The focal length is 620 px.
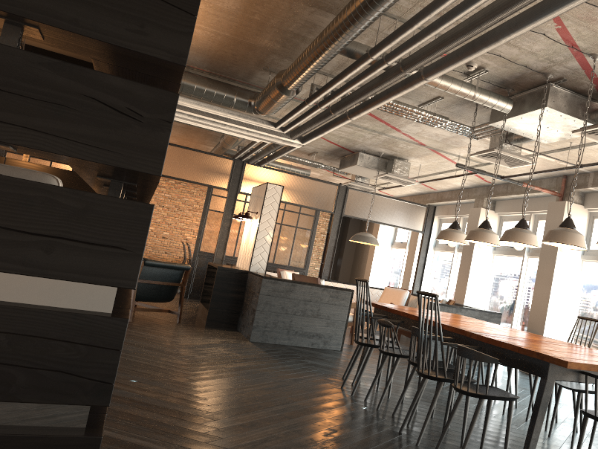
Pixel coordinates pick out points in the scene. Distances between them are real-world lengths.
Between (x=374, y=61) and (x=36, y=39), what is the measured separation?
328cm

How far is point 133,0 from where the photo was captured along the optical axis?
235 centimetres

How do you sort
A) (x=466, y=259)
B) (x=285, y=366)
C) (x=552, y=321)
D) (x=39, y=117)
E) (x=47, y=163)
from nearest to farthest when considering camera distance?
(x=39, y=117) → (x=285, y=366) → (x=552, y=321) → (x=466, y=259) → (x=47, y=163)

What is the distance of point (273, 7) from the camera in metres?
5.49

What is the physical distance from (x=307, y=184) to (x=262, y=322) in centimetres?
492

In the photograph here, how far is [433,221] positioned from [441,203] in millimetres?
527

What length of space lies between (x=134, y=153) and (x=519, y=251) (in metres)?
9.33

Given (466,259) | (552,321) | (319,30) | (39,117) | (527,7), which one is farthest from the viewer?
(466,259)

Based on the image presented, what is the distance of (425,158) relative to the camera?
1018 centimetres

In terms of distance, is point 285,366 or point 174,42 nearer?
point 174,42

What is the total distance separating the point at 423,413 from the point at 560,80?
315 centimetres

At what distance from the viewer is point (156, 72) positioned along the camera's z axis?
2.57 meters

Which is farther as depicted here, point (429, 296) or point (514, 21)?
point (429, 296)

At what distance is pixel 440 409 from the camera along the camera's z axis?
537 cm

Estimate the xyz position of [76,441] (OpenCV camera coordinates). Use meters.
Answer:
(-0.67, 0.70, 2.30)

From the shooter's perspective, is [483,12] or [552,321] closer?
[483,12]

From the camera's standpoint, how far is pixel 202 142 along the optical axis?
1392 centimetres

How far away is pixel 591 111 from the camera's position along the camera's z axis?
5.40 metres

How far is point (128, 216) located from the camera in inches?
92.0

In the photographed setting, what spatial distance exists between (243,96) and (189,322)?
3.25 metres

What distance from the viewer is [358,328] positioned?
5.72m

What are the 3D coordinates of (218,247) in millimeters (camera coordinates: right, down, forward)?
(-1355, 424, 12396)

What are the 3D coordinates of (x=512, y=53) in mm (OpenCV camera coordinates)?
(1708, -1439, 4949)
